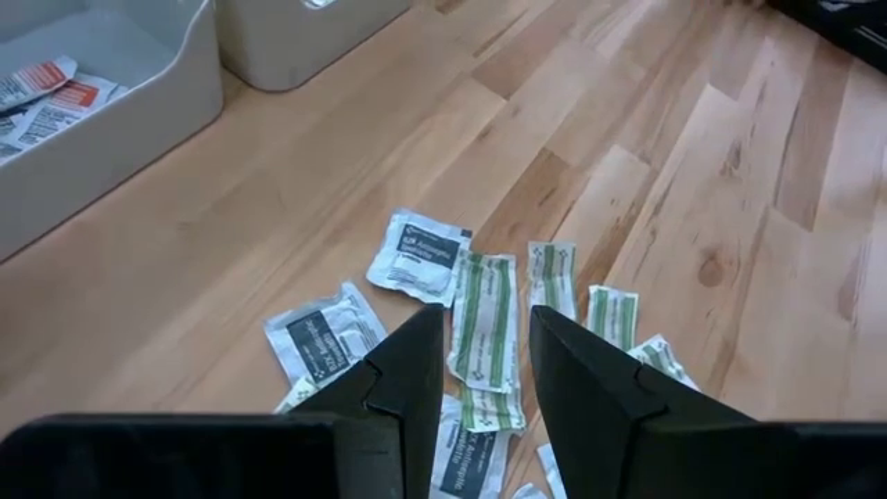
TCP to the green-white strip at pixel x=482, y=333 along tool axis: 5.2 inches
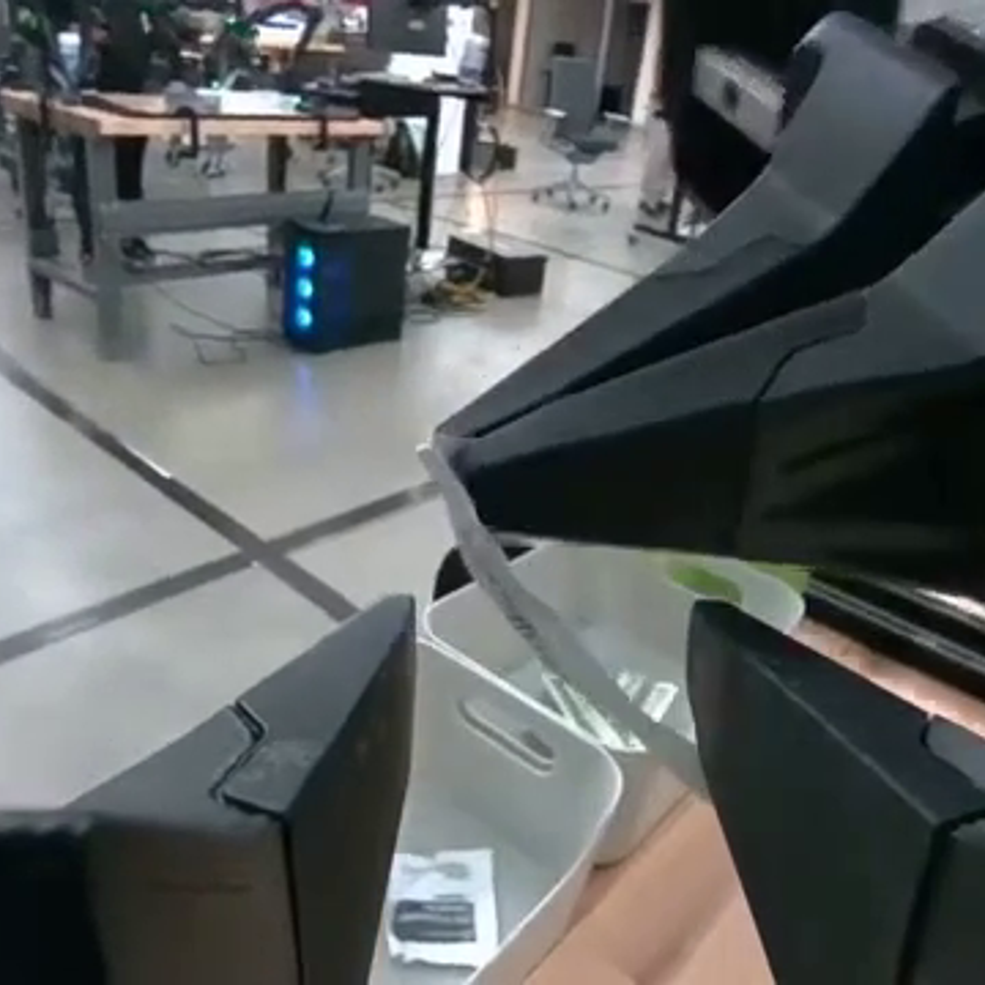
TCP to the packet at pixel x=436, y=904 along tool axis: 8.1 inches
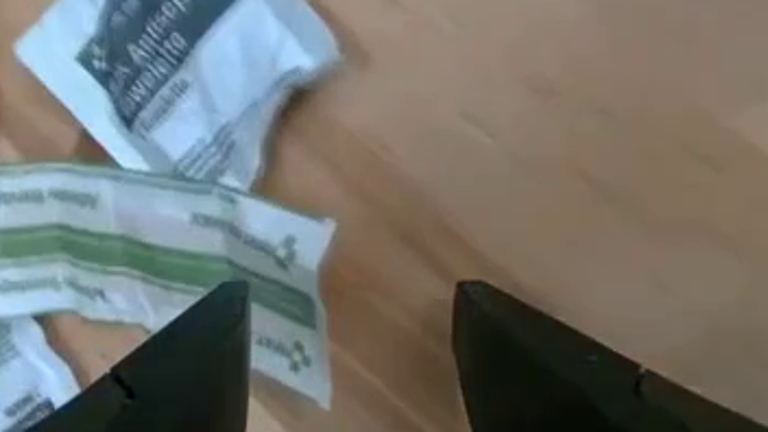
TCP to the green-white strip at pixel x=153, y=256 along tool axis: 1.1 inches
